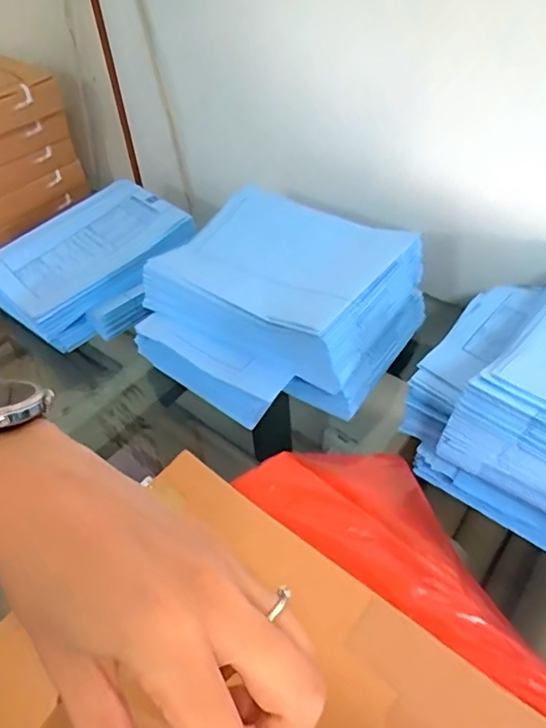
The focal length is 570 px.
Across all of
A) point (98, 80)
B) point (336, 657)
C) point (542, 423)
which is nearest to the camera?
point (336, 657)

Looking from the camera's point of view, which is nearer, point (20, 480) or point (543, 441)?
point (20, 480)

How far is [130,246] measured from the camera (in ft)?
3.033

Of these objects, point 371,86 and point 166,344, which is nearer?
point 166,344

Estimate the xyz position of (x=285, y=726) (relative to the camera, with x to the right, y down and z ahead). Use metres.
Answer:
(0.004, 0.115, 0.181)

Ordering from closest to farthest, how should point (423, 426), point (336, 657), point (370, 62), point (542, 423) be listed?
point (336, 657)
point (542, 423)
point (423, 426)
point (370, 62)

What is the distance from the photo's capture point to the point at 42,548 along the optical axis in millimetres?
182

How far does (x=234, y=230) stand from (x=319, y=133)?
0.303m

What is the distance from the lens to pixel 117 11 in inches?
36.68

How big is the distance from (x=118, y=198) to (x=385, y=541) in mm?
757

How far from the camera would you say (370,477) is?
1.843 ft

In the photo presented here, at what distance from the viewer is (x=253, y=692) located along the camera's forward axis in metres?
0.186

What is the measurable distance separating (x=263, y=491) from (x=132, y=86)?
2.703ft

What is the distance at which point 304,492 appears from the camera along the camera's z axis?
0.518 meters

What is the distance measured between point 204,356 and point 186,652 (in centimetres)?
52.7

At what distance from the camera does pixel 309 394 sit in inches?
27.26

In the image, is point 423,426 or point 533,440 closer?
point 533,440

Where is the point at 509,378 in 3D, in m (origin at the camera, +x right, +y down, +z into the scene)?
(0.205, 0.013, 0.494)

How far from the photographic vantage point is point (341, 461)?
0.562 meters

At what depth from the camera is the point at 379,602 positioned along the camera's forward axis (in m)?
0.454

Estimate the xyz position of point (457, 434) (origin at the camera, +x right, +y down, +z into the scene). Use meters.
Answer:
(0.177, 0.068, 0.547)

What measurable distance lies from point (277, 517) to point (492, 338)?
1.110ft

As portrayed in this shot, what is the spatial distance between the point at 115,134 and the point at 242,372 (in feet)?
2.091
